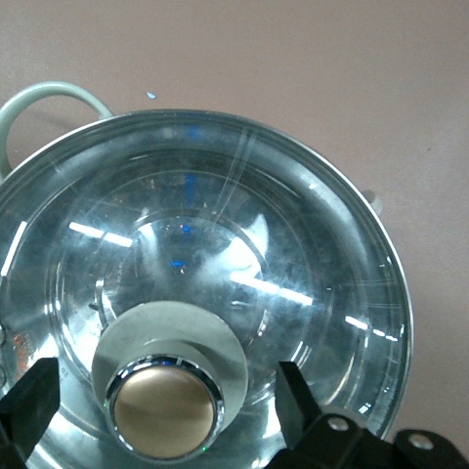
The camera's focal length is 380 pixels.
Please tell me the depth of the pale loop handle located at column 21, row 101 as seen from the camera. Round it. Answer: 19 cm
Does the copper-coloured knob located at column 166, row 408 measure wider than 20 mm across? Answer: Yes
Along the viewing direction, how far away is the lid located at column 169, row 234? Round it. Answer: 20 cm
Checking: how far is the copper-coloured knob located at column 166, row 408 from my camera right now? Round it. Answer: 14 cm
